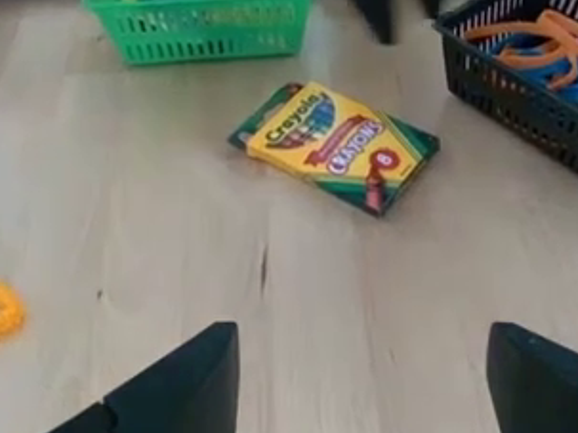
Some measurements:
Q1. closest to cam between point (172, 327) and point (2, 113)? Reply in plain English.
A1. Of point (2, 113) and point (172, 327), the one nearer the lens is point (172, 327).

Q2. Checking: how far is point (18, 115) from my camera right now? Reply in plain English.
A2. In camera coordinates, point (18, 115) has a depth of 0.428 m.

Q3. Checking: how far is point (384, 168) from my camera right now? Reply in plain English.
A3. The camera depth at point (384, 168) is 0.367 m.

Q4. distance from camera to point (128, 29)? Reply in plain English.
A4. The distance between the lens and point (128, 29) is 0.426 m.

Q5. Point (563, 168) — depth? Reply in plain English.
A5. The distance from the camera to point (563, 168) is 0.375 m.

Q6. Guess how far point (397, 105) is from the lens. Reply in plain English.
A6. The camera is separated from point (397, 105) by 0.418 m.

